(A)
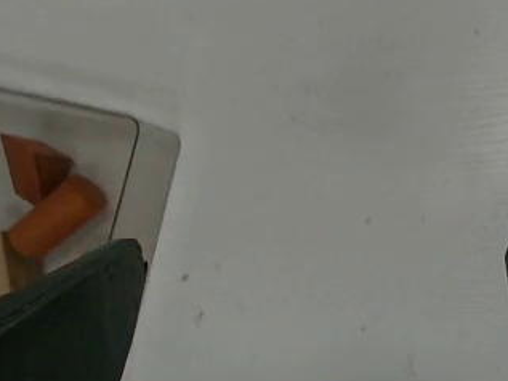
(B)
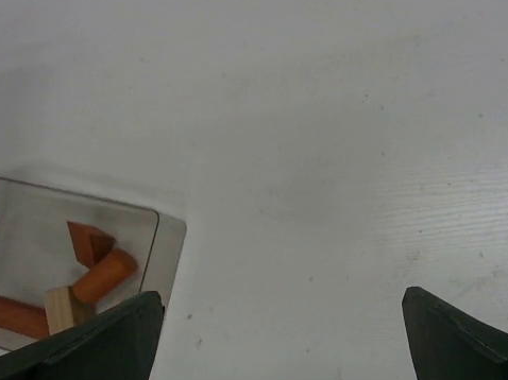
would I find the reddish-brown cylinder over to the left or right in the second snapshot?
left
